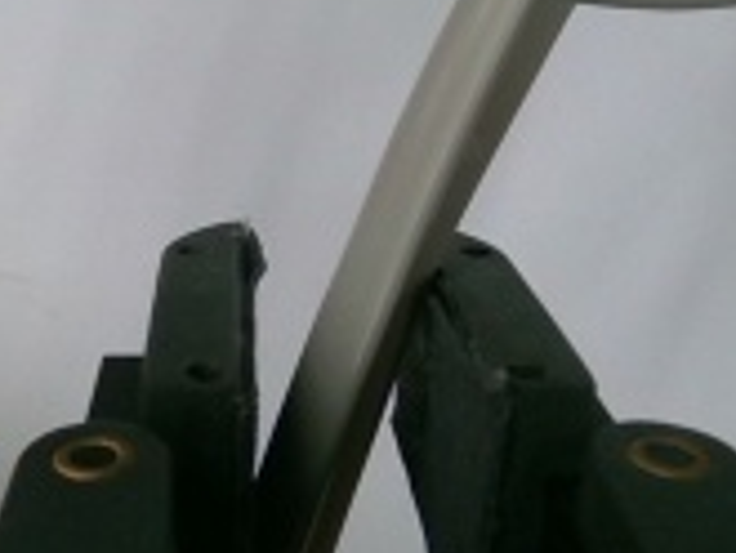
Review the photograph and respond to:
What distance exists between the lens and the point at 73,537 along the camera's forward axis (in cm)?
6.3

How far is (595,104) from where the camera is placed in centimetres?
26.7

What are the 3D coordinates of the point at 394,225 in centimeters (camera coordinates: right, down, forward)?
(0.2, -0.5, 8.8)

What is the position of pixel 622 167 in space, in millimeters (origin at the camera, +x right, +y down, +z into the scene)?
(65, -29, 262)

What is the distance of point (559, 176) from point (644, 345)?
50 mm

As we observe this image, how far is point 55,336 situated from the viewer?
0.316 metres

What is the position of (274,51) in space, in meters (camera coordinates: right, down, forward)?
(-0.031, -0.072, 0.307)

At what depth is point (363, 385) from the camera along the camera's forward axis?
0.295 feet

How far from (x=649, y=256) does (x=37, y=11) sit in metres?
0.234

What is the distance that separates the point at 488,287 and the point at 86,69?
277mm

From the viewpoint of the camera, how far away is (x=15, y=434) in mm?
314

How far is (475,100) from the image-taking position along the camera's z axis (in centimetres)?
8.4

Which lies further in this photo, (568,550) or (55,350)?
(55,350)

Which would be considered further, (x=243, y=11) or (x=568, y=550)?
(x=243, y=11)

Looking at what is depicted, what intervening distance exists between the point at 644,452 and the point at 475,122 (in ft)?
0.099

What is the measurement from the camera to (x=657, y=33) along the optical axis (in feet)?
0.872

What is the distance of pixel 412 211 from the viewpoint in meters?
0.087

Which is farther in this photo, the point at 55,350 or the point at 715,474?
the point at 55,350

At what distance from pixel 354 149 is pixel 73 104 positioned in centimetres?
11.2

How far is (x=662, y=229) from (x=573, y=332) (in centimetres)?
3.4

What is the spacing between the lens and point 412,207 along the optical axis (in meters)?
0.087
